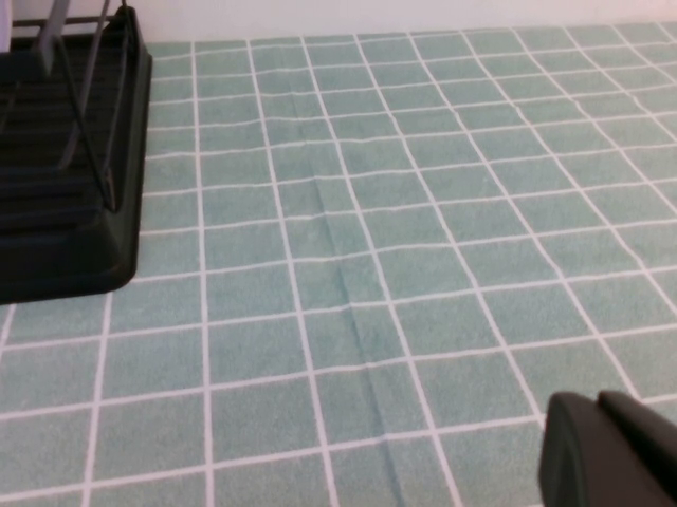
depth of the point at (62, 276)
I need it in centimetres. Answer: about 34.4 centimetres
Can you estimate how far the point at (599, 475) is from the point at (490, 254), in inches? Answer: about 12.2 inches
